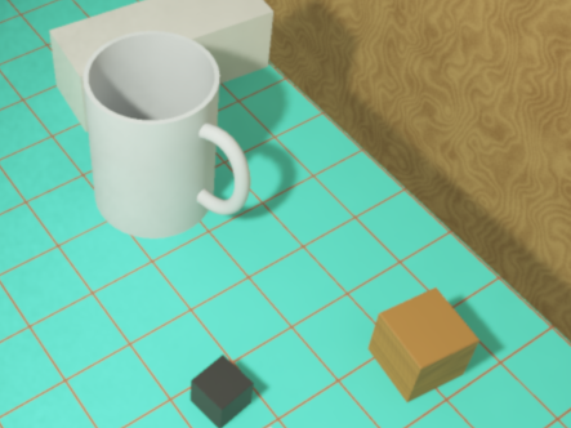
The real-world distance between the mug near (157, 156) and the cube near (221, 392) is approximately 5.8 in.
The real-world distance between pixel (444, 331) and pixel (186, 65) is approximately 9.3 in.
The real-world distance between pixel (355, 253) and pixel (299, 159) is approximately 3.6 in.
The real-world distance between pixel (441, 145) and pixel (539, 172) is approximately 5.0 in.
